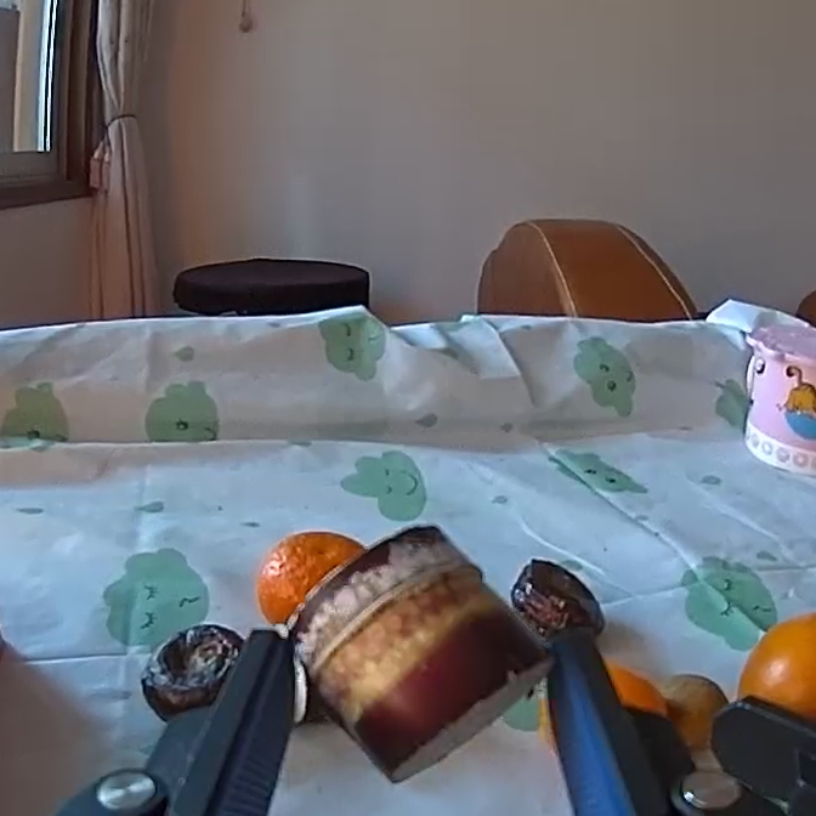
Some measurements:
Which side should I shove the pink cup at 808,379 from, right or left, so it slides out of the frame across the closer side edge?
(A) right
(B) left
(B) left
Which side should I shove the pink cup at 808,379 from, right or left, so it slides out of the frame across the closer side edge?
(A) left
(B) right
(A) left
